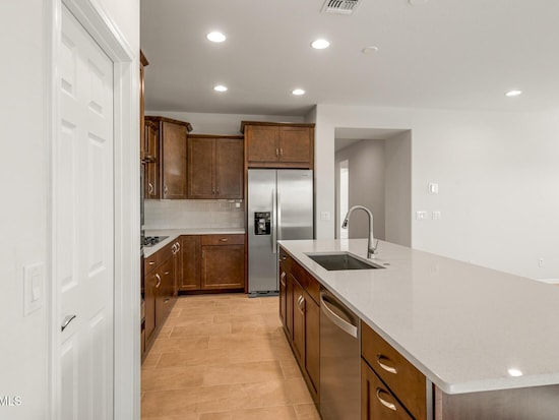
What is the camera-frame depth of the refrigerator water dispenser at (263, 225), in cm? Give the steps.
Edges: (262, 211), (262, 235)
Physical span parallel to the image plane ≈ 32.4 cm
Span in the image = 235 − 211 = 24 px
Focal length ≈ 320 px
Distance from the camera = focal length × physical span ÷ span in the image = 320 × 32.4 ÷ 24 = 432.0 cm
